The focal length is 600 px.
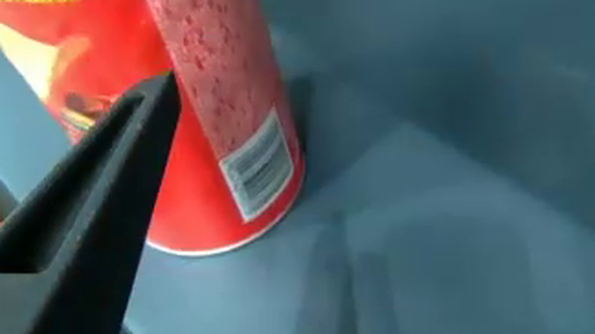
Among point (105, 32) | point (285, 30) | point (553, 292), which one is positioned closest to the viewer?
point (105, 32)

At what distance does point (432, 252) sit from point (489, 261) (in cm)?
1.9

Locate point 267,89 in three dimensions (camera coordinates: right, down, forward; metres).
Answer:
(-0.008, -0.022, 0.171)

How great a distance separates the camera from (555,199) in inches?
7.82

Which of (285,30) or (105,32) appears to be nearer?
(105,32)

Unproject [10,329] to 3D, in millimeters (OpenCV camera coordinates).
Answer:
(-32, 18, 74)

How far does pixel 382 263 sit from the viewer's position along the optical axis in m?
0.198

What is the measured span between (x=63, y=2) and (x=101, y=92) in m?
0.026

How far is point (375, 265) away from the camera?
199mm

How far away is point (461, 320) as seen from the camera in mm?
185

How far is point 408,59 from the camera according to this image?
0.807 ft

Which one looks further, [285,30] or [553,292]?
[285,30]

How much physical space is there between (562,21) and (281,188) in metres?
0.142

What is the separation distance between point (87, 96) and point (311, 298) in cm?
9.5

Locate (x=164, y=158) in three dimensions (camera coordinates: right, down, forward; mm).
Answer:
(-24, -2, 116)

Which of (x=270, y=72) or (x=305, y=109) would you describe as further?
(x=305, y=109)

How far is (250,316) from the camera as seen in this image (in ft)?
0.652

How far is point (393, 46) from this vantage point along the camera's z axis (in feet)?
0.826

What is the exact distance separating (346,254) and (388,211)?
21mm

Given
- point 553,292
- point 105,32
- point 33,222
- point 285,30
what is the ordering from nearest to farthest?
point 33,222, point 105,32, point 553,292, point 285,30

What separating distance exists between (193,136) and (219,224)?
0.041 m

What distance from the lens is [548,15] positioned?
0.800 ft

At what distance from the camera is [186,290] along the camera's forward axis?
20.8cm
